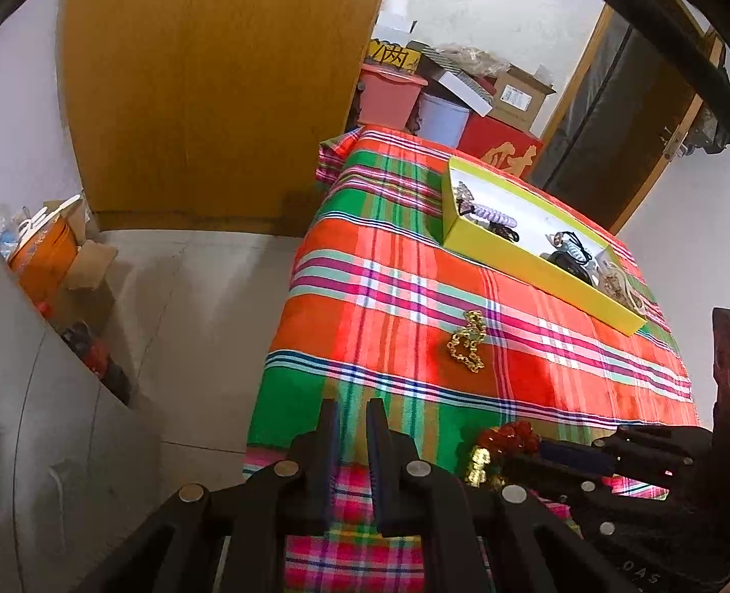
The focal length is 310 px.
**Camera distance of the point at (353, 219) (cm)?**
roughly 25.2 centimeters

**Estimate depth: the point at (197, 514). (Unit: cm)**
roughly 5.1 centimeters

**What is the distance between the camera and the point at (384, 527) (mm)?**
roughly 60 millimeters

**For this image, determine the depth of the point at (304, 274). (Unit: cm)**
roughly 20.5 centimeters

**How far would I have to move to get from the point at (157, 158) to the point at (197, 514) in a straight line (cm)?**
roughly 89.9 centimeters

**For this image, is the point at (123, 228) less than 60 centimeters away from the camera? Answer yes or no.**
no

